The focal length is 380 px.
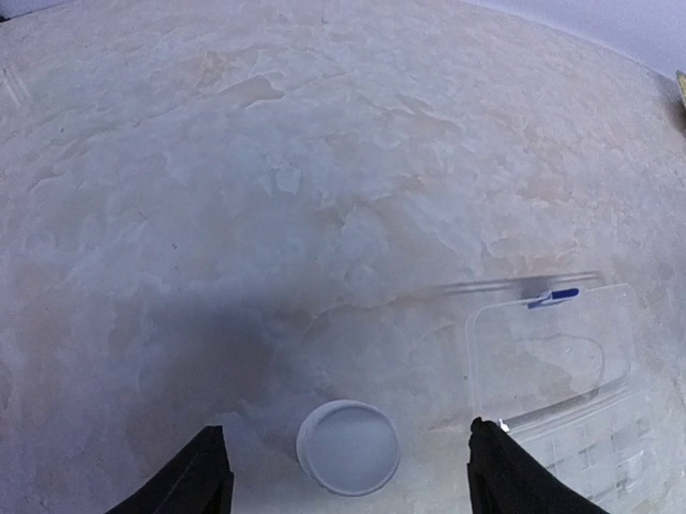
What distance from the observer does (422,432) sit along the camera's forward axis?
0.524 ft

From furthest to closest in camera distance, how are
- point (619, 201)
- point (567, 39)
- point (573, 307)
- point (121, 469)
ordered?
point (567, 39), point (619, 201), point (573, 307), point (121, 469)

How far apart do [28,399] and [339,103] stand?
0.833 feet

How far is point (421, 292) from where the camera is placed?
0.621 ft

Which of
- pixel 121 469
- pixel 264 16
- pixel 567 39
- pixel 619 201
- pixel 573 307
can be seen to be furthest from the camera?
pixel 567 39

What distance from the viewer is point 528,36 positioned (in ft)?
1.138

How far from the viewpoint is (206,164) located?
0.202 metres

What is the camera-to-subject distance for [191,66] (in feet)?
0.775

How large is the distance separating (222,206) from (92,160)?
0.314 feet

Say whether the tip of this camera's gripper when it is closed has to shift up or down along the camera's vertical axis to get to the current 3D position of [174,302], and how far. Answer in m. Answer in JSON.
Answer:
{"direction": "up", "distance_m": 0.029}

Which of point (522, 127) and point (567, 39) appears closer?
point (522, 127)

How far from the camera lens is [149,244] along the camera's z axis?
0.177m

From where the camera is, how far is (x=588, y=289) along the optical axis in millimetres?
209

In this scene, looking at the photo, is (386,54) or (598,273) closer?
(598,273)

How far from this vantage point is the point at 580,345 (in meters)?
0.191

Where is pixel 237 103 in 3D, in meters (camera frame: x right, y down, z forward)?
(-0.069, -0.100, 0.226)

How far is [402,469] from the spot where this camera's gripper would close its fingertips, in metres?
0.076

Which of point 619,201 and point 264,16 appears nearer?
point 619,201

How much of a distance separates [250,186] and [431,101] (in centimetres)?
14.8

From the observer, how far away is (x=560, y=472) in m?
0.157

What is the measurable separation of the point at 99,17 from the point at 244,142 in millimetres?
243

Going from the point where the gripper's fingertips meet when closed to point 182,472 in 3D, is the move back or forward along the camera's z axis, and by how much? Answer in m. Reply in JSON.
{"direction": "back", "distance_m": 0.026}

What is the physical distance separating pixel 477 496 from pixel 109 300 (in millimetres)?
175

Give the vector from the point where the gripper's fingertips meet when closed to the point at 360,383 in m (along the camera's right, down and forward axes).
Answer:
(0.006, 0.006, 0.071)

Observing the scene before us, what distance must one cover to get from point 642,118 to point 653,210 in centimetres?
16.2

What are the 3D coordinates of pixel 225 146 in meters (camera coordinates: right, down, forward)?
(-0.070, -0.066, 0.209)

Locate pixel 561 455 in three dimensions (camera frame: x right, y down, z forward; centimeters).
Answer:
(11.7, 10.7, 16.1)
